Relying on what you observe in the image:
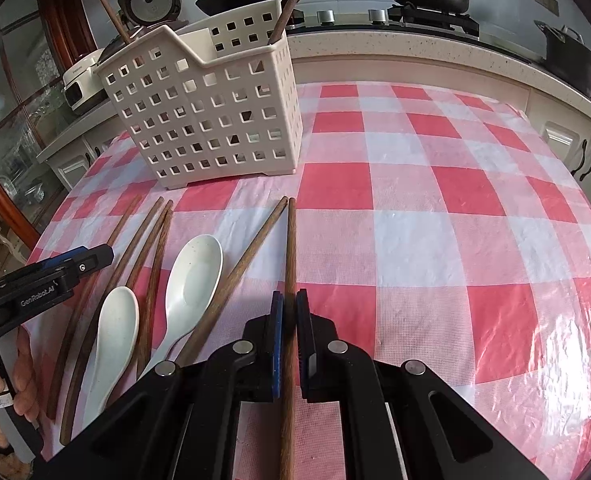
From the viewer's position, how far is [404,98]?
0.29m

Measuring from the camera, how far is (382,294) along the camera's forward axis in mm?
127

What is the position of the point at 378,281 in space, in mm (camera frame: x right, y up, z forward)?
(46, -23, 133)

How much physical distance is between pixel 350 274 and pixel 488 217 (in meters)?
0.12

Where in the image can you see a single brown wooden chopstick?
(290, 247)

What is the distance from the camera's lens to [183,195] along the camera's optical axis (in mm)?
217

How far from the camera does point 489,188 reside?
160 millimetres

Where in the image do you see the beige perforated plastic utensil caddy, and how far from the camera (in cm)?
[206,107], 15.4 cm

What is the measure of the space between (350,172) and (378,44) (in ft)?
0.87

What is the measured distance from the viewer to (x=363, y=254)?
0.477 ft

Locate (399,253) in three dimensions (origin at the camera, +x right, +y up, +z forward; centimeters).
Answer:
(6.3, -0.8, 14.1)

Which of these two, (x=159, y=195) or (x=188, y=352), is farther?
(x=159, y=195)

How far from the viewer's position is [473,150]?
0.19 m

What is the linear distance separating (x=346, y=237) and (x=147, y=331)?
141mm

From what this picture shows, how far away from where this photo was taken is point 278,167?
198mm

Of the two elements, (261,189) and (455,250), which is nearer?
(455,250)

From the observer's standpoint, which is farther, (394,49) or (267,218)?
(394,49)

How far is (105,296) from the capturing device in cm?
15.3

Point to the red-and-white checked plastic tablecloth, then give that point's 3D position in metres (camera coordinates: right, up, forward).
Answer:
(427, 223), at (0.089, 0.011, 0.151)

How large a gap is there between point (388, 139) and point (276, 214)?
0.14 metres
